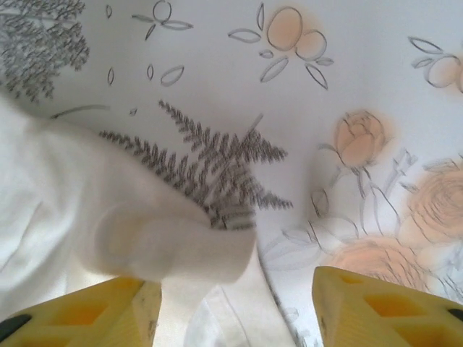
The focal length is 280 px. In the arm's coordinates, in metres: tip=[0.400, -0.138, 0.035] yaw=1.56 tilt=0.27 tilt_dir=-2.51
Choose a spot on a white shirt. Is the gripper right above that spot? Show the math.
White shirt: pixel (166, 246)
Where the gripper would land: (243, 255)
Offset right in the image ≈ -0.029 m
Offset up in the image ≈ 0.005 m
Image right, in the arm's axes = (cos(yaw), sin(yaw)) = (cos(1.56), sin(1.56)) = (0.011, 1.000)
Image up, in the arm's axes = (-sin(yaw), cos(yaw)) = (-1.000, 0.011)
Move = offset right * image right + offset up * image up = -0.029 * (0.011, 1.000) + 0.005 * (-1.000, 0.011) = (-0.005, -0.029) m
New position = tip + move = (0.400, -0.138) + (-0.005, -0.029) = (0.395, -0.167) m
Length of the move = sqrt((-0.005)^2 + (-0.029)^2) = 0.029 m
Lined up (within 0.02 m)? 0.029 >= 0.02, so no
